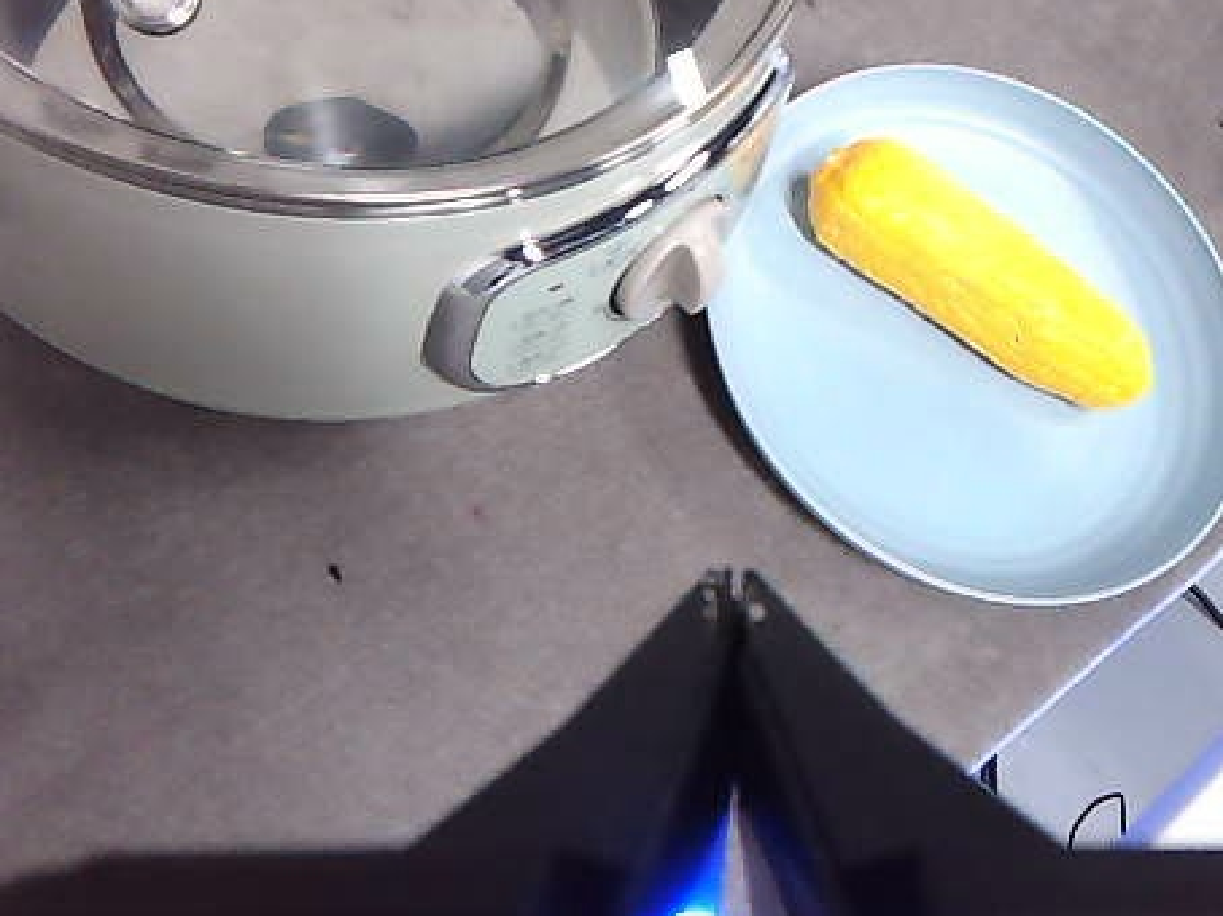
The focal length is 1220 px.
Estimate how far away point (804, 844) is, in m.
0.083
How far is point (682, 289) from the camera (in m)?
0.316
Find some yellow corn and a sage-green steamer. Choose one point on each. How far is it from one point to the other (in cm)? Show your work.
Yellow corn: at (979, 268), depth ≈ 40.8 cm
Sage-green steamer: at (200, 295), depth ≈ 27.3 cm
Offset across the image ≈ 20.1 cm
Depth offset = 40.8 - 27.3 = 13.5 cm
Straight-line distance = sqrt(offset across the image^2 + depth offset^2) = sqrt(20.1^2 + 13.5^2) = 24.2 cm
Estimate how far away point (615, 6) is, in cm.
39.1
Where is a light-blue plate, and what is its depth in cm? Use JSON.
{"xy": [928, 486], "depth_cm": 40.3}
